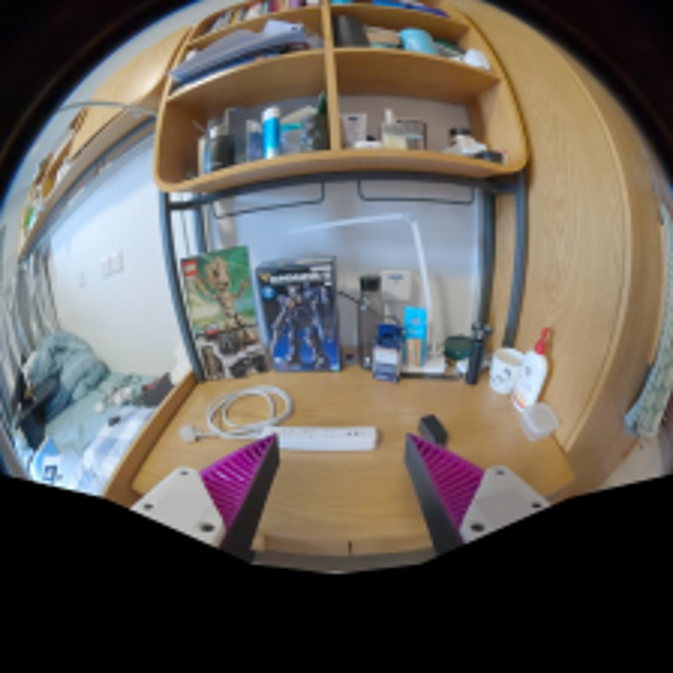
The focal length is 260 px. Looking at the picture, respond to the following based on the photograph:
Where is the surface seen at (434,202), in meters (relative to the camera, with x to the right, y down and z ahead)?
(0.286, -0.392, 0.667)

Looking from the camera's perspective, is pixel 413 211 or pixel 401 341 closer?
pixel 401 341

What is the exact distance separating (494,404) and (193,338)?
807 millimetres

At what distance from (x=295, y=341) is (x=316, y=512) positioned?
17.25 inches

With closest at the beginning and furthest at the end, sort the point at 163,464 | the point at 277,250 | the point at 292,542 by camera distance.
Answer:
the point at 292,542
the point at 163,464
the point at 277,250

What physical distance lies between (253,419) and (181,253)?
607mm

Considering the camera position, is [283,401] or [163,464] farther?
[283,401]

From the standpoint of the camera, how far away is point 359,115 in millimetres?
403

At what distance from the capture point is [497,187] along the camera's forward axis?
500mm

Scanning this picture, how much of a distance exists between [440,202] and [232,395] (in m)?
0.794

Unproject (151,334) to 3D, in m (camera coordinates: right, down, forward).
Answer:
(-0.811, -0.003, 0.939)

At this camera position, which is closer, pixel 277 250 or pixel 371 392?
pixel 371 392

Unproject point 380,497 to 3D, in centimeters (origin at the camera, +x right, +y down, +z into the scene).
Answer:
(7.1, 26.6, 37.0)

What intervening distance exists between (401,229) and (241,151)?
0.492 m

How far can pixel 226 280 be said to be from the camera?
63.6 centimetres

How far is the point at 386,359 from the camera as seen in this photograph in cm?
64.2

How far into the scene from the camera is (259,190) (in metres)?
0.569

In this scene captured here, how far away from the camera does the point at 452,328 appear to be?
82.9 cm

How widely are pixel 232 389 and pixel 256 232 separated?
0.471 m

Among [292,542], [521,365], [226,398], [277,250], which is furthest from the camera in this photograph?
[277,250]

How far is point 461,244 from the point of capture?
71.2cm

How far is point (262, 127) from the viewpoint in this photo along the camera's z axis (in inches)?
15.93

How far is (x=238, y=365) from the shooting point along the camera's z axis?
716mm
